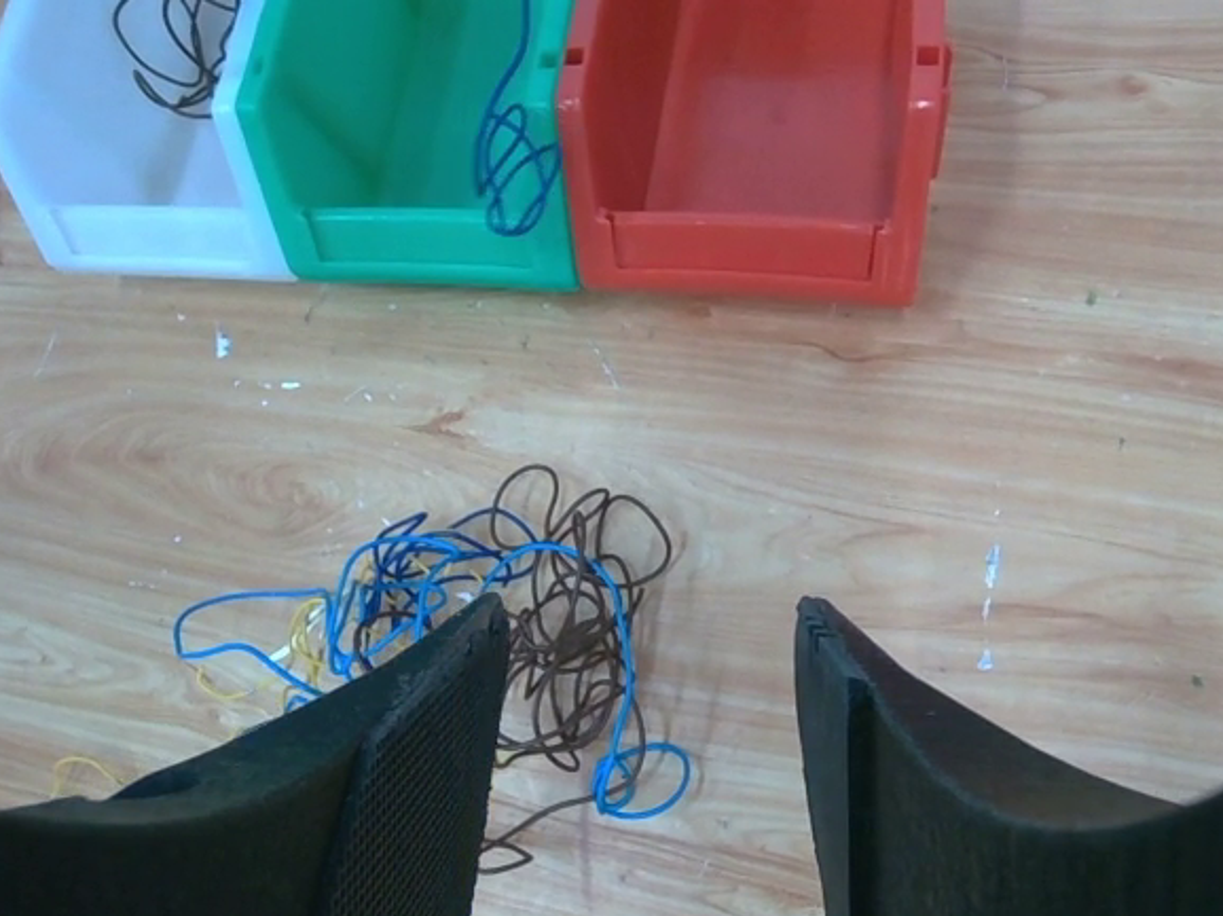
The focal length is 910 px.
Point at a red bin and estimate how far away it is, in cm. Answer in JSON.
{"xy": [752, 111], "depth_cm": 36.8}
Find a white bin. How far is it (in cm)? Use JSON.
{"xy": [128, 178], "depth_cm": 41.0}
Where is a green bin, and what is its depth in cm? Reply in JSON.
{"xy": [371, 106], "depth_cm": 38.3}
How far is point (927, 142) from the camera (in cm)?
27.6
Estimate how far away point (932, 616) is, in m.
0.309
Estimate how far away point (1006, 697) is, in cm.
29.8
